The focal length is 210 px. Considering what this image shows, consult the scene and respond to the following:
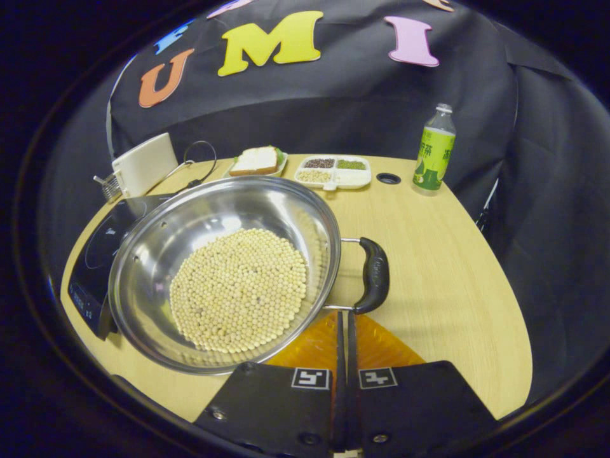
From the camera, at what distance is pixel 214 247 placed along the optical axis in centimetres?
27.1

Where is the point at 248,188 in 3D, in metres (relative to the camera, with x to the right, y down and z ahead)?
(-0.085, -0.066, 0.290)

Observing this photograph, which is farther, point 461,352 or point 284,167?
point 284,167

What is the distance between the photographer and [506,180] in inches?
18.30

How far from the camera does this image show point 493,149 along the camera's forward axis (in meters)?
0.484

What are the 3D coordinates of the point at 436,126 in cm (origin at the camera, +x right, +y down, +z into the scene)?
(22.2, -21.3, 26.8)

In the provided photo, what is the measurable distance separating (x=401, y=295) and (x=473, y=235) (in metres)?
0.190

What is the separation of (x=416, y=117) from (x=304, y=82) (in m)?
0.409

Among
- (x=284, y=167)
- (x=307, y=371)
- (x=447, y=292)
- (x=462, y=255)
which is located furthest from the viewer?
(x=284, y=167)

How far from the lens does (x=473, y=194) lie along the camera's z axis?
651mm

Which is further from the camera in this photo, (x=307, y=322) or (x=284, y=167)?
(x=284, y=167)

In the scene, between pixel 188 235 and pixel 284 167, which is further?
pixel 284 167

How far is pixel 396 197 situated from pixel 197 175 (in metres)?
0.546

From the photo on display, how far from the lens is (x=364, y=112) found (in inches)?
22.10

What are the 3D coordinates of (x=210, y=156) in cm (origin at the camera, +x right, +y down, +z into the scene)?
(-38.3, -31.6, 70.4)

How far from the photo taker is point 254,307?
0.196 meters

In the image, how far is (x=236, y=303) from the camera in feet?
0.662

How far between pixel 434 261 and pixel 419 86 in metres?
0.676

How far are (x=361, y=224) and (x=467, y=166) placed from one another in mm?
665

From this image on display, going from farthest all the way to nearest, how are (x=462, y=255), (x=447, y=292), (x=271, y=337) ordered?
(x=462, y=255) → (x=447, y=292) → (x=271, y=337)

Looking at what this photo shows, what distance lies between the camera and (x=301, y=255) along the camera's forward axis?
0.788 feet

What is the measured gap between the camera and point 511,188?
44.0 centimetres

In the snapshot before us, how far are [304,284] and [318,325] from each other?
0.300 feet
